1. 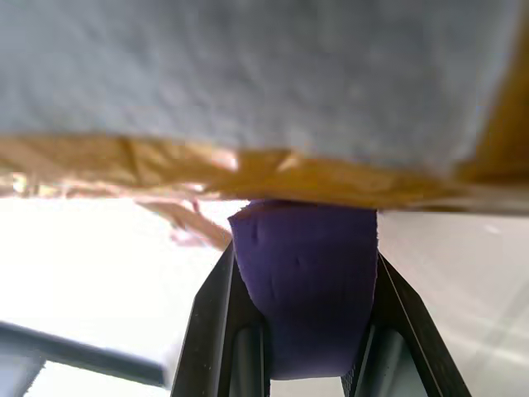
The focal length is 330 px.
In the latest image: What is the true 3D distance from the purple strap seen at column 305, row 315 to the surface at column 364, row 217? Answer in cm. 2.2cm
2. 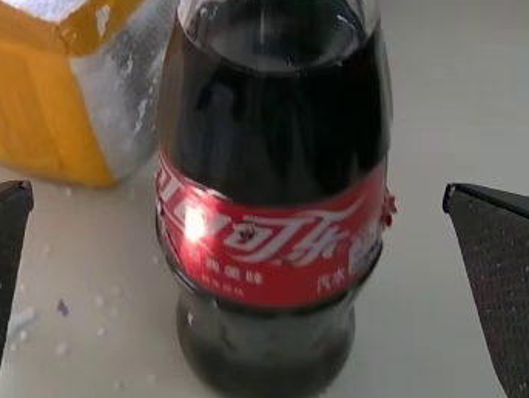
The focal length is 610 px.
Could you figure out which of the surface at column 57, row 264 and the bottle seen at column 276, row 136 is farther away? The surface at column 57, row 264
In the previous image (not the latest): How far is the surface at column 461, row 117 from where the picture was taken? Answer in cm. 6.1cm
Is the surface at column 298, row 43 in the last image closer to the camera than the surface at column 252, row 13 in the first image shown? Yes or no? No
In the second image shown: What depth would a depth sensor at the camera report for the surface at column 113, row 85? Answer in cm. 19.7cm
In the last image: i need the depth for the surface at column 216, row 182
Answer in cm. 12.7cm
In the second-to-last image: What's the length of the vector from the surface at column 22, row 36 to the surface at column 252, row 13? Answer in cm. 4.5cm
